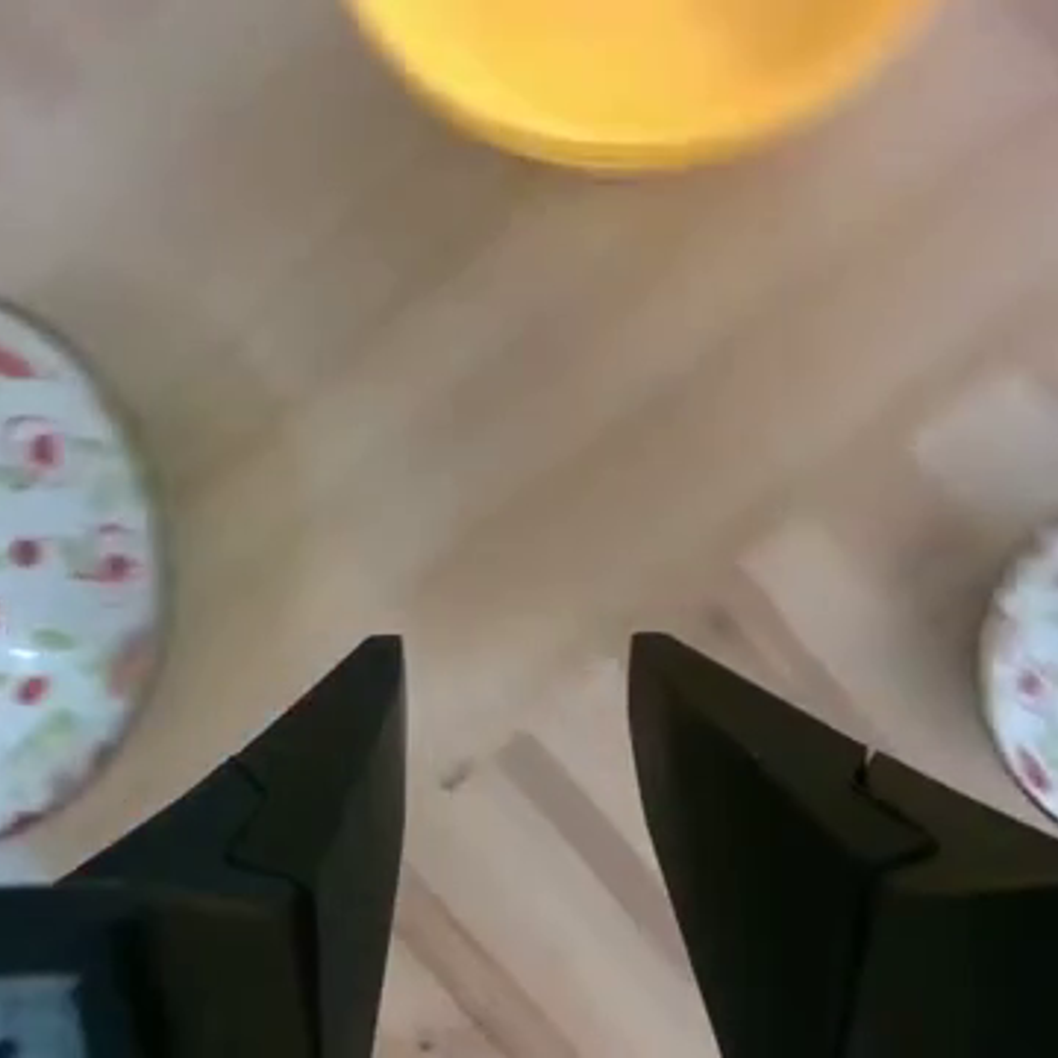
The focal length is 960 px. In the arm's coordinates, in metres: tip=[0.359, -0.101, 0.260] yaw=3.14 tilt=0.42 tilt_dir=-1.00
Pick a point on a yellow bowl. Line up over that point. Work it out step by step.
Yellow bowl: pixel (624, 86)
Spot straight below the gripper: (612, 603)
Error right in the image ~ 0.004 m
Error up in the image ~ 0.116 m
Image right, in the arm's axes = (cos(yaw), sin(yaw)) = (cos(3.14), sin(3.14)) = (-1.000, 0.002)
Image up, in the arm's axes = (-sin(yaw), cos(yaw)) = (-0.002, -1.000)
Move = error right * image right + error up * image up = 0.004 * (-1.000, 0.002) + 0.116 * (-0.002, -1.000) = (-0.004, -0.116) m
Target = tip + move = (0.359, -0.101) + (-0.004, -0.116) = (0.355, -0.217) m
Distance to move = sqrt((-0.004)**2 + (-0.116)**2) = 0.116 m
Already lined up (within 0.02 m)? 0.116 >= 0.02, so no
